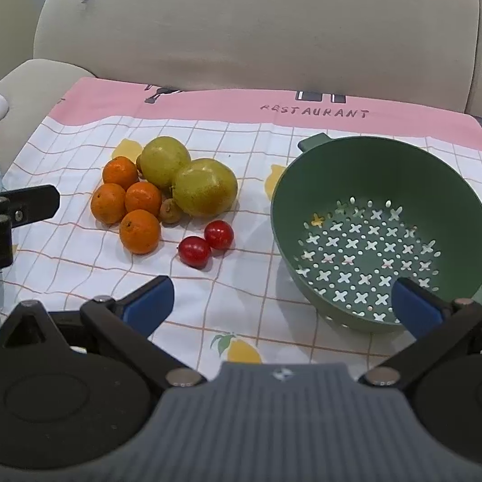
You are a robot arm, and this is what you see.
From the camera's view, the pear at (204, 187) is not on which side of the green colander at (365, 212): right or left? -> right
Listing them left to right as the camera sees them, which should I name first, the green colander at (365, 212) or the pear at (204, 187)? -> the pear
